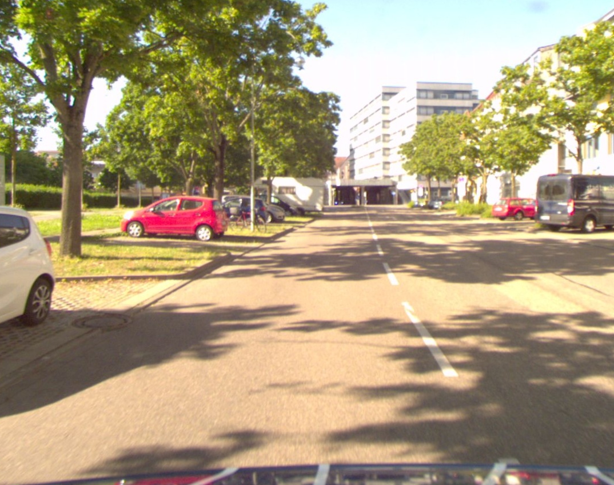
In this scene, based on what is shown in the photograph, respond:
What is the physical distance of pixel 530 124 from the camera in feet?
85.2

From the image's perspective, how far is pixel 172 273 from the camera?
10.9 meters

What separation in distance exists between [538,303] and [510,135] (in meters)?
28.0

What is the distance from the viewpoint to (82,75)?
11129mm

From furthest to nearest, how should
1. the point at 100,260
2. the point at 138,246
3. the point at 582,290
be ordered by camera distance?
the point at 138,246, the point at 100,260, the point at 582,290

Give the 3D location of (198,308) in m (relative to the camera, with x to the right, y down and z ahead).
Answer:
(-1.64, 0.99, 8.15)

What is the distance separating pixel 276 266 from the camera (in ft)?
41.4

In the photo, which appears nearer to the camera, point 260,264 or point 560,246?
point 260,264

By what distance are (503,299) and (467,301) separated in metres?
0.63

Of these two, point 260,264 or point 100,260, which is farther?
point 260,264

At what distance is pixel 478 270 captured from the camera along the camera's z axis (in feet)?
38.1

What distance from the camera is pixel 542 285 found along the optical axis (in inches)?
381

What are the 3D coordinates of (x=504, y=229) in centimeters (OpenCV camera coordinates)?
(948, -64, 2447)

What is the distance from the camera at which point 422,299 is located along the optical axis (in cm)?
822

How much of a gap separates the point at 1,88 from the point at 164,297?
733 inches

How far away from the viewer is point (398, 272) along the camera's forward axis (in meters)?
11.1

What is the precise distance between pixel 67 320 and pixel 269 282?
397 cm

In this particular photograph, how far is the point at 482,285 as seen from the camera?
9662 millimetres

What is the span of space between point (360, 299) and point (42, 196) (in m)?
34.1

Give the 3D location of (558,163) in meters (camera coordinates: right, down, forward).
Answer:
(26.95, -8.44, 54.11)

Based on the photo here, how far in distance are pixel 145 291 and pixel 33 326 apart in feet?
9.69

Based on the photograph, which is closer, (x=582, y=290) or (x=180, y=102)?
(x=582, y=290)

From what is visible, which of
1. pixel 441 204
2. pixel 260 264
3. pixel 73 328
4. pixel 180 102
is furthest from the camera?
pixel 441 204
